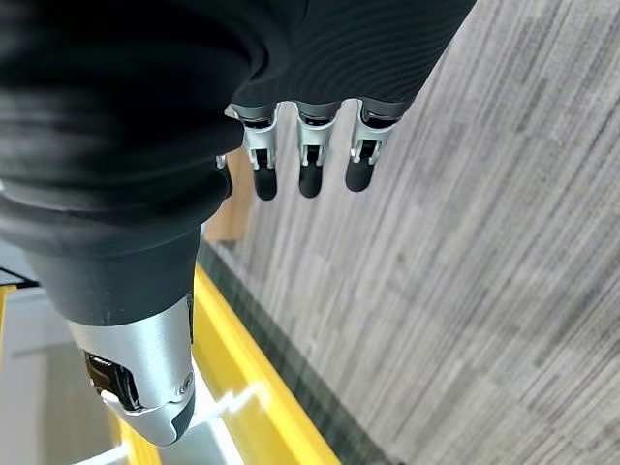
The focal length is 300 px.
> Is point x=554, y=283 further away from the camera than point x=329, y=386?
No
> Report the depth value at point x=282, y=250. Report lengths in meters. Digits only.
0.907
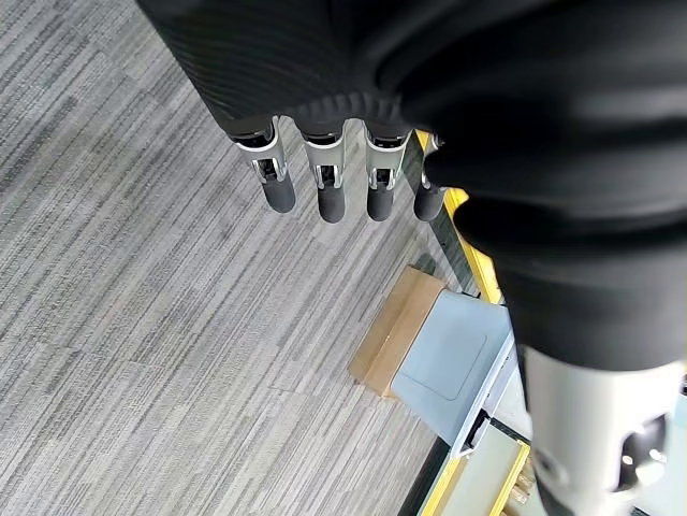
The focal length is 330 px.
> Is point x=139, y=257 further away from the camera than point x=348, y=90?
Yes
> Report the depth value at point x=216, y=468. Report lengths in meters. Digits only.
0.752
